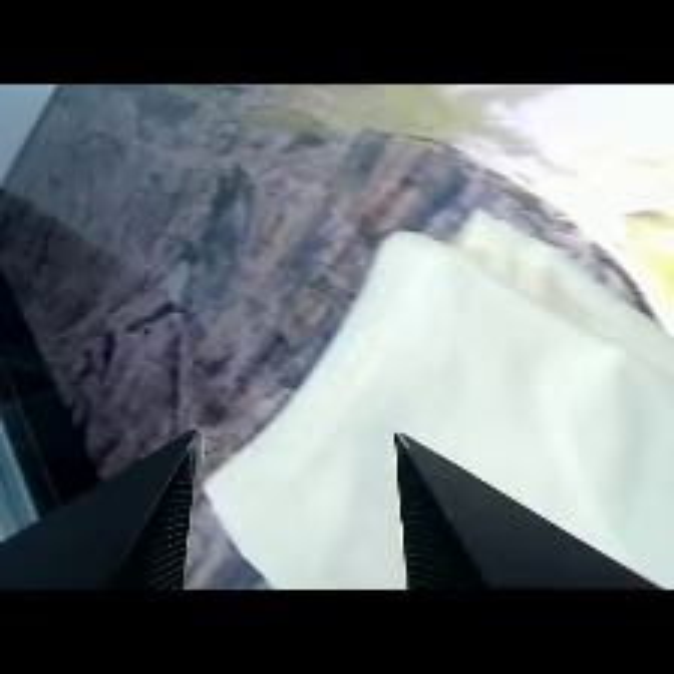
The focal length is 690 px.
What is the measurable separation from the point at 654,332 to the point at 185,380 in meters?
0.311

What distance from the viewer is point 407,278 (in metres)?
0.385

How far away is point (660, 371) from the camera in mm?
287

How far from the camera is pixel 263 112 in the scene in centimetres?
51.6

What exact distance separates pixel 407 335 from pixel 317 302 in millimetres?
77

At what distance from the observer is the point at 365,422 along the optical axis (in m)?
0.381

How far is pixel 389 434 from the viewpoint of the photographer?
36.9cm

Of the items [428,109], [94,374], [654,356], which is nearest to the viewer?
[654,356]

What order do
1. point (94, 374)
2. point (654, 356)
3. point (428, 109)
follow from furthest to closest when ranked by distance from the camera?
point (94, 374) → point (428, 109) → point (654, 356)

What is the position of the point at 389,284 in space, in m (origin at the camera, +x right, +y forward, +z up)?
(0.055, 0.393, 0.051)

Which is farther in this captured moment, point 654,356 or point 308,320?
point 308,320

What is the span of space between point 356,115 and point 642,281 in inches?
8.81

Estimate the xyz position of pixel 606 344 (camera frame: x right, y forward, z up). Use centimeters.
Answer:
(13.8, 30.4, 1.3)

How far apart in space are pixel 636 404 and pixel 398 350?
125 millimetres

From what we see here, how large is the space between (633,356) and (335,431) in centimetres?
16.1

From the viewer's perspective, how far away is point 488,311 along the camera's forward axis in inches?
13.63

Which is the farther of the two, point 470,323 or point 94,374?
point 94,374

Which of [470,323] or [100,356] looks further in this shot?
[100,356]

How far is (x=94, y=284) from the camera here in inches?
24.27

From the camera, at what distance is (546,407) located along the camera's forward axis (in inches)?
12.39

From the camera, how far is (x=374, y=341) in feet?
1.281

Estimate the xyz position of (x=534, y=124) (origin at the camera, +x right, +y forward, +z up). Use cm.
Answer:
(12.4, 35.5, 12.8)

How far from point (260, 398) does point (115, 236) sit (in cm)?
25.8
